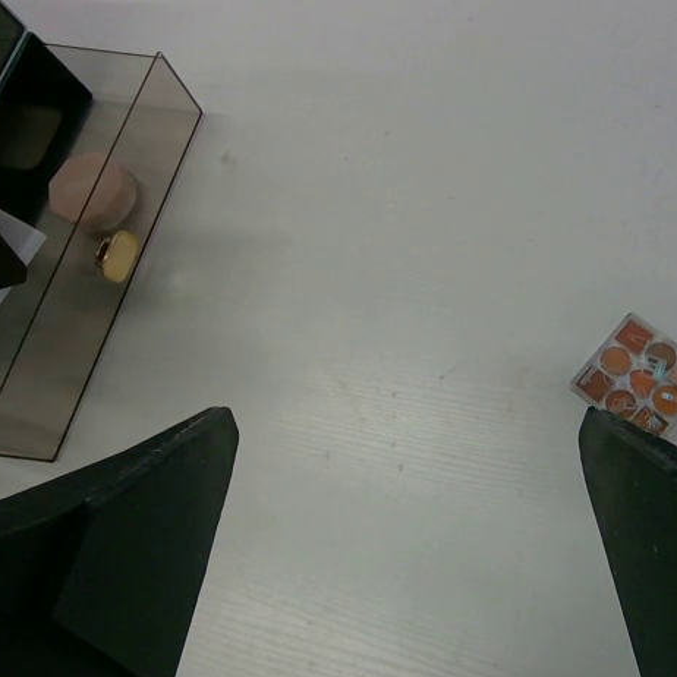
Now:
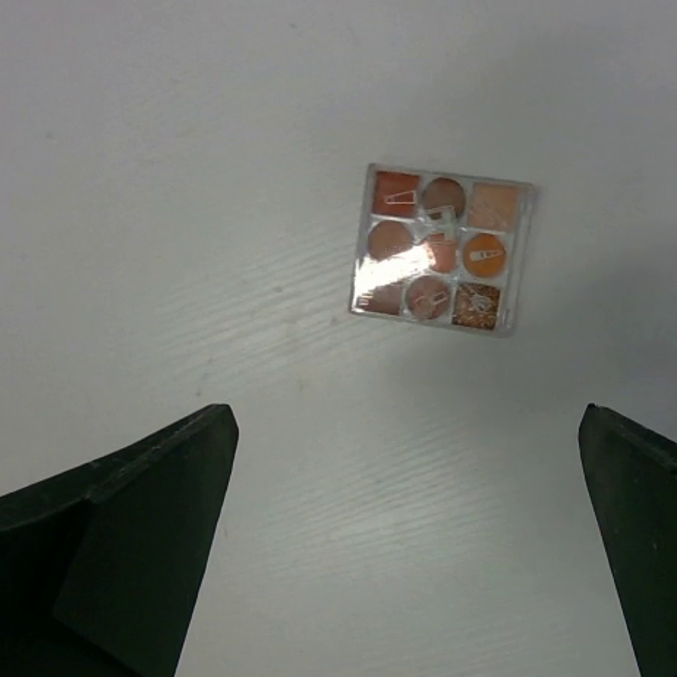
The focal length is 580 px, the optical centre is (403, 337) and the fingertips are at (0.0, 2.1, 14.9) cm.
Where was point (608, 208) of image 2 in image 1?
out of view
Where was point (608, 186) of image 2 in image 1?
out of view
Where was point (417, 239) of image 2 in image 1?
[633, 368]
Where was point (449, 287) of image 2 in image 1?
[638, 404]
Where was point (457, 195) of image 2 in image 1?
[671, 357]
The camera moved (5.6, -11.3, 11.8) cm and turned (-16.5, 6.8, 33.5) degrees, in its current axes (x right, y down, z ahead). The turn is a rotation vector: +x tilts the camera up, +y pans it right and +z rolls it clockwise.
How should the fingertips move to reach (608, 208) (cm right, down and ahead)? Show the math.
Match in image 1: out of view, so can't triangulate
Depth ≈ 23.8 cm
Right of the camera = (x - centre x) * depth / focal length = (608 - 403) * 23.8 / 580 = 8.4 cm
Down from the camera = (y - centre y) * depth / focal length = (208 - 337) * 23.8 / 580 = -5.3 cm
Offset = (right, down, depth) - fingertips = (8.4, -5.3, 23.8) - (0.0, 2.1, 14.9) = (8.4, -7.4, 8.9) cm
Between the fingers? no
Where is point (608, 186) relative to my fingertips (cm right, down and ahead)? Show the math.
Match in image 1: out of view, so can't triangulate
Depth ≈ 23.8 cm
Right of the camera = (x - centre x) * depth / focal length = (608 - 403) * 23.8 / 580 = 8.4 cm
Down from the camera = (y - centre y) * depth / focal length = (186 - 337) * 23.8 / 580 = -6.2 cm
Offset = (right, down, depth) - fingertips = (8.4, -6.2, 23.8) - (0.0, 2.1, 14.9) = (8.4, -8.3, 8.9) cm
Between the fingers? no
